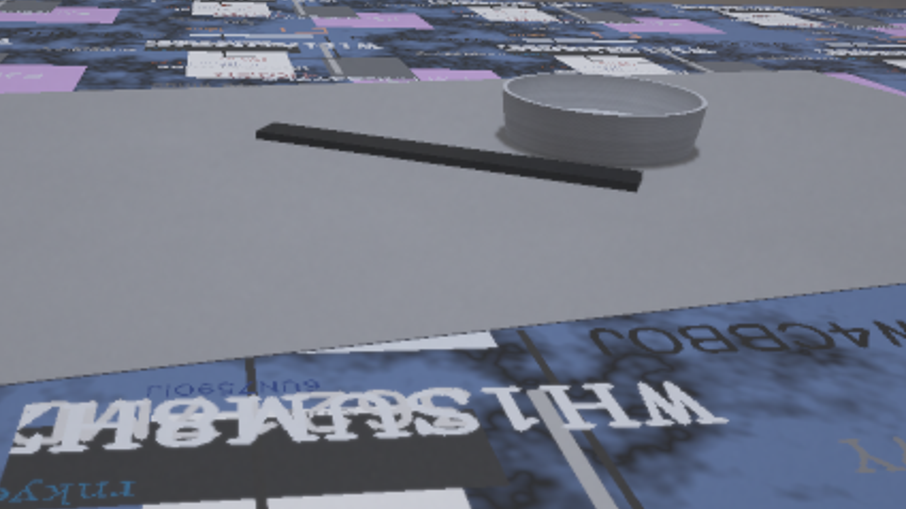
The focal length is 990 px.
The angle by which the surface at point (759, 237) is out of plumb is 90 degrees.
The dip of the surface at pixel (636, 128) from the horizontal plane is 84 degrees.
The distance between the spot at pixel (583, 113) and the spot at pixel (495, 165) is 41 millimetres.
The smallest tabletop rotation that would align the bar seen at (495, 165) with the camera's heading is 76 degrees.
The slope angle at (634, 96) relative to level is 82 degrees.
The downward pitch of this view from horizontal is 21 degrees.
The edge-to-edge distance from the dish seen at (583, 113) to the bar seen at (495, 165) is 11 millimetres.
